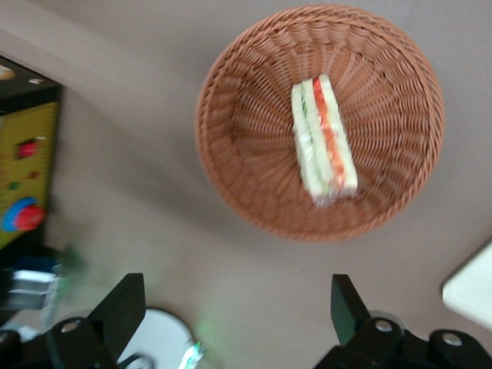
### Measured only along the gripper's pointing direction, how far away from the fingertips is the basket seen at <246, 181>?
That'd be 11.5 inches.

